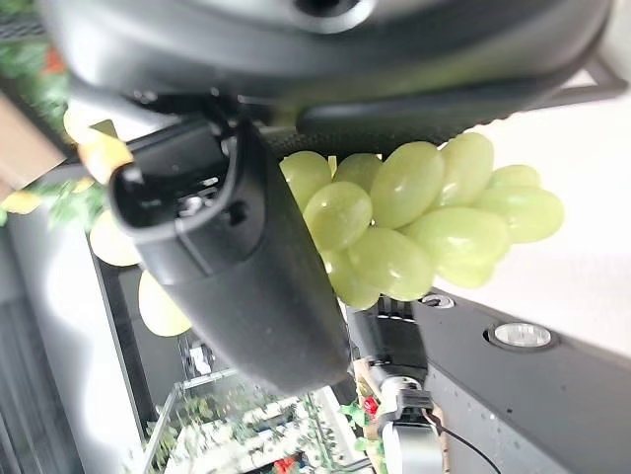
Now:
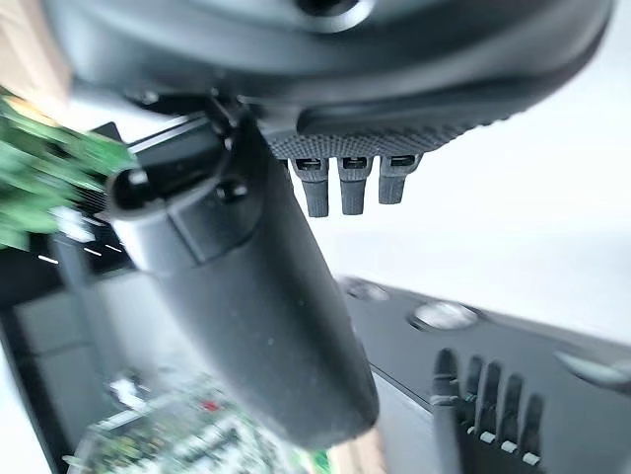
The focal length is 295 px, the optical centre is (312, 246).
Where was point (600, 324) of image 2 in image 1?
out of view
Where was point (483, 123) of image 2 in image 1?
on the gripper
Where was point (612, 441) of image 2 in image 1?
out of view
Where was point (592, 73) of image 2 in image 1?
out of view
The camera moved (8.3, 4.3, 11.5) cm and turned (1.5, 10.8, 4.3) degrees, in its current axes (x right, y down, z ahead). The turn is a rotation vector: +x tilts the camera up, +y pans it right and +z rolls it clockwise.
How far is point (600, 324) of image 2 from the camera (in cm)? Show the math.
Match in image 1: out of view, so can't triangulate
Depth ~ 60.4 cm
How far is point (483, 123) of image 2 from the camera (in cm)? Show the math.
Match in image 1: it moves with the camera, so can't triangulate
Depth ~ 6.3 cm
